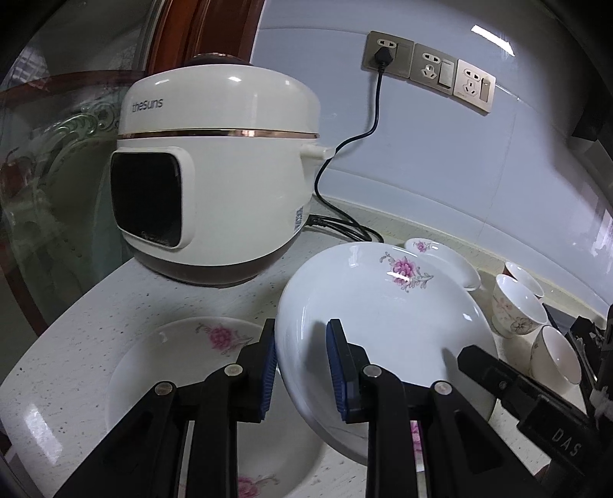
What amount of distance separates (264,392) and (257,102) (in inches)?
7.34

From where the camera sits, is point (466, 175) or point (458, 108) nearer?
point (458, 108)

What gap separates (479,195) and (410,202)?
15.1 cm

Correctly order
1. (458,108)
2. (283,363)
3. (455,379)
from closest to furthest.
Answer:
(283,363)
(455,379)
(458,108)

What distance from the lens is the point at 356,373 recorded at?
0.252 ft

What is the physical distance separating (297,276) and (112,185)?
0.20 m

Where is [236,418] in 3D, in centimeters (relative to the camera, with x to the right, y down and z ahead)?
(-2.1, 5.1, 6.2)

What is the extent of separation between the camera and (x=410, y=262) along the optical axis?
17.5 centimetres

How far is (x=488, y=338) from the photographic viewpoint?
0.402 feet

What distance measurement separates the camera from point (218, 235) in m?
0.19

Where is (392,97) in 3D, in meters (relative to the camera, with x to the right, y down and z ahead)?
(0.158, -0.286, 0.320)

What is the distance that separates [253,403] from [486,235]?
1.706 ft

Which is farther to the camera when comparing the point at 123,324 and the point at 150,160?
the point at 123,324

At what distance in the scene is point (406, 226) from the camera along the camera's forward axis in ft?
1.38

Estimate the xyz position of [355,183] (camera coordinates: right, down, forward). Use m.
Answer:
(0.100, -0.145, 0.421)

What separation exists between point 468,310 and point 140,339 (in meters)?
0.27

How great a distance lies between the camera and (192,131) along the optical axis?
0.14 meters

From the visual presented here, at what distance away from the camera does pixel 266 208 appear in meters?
0.21

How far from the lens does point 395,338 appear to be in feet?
0.48

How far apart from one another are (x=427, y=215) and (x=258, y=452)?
45.3 cm

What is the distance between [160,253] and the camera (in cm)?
19.2

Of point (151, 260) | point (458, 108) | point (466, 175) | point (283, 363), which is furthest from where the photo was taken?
point (466, 175)
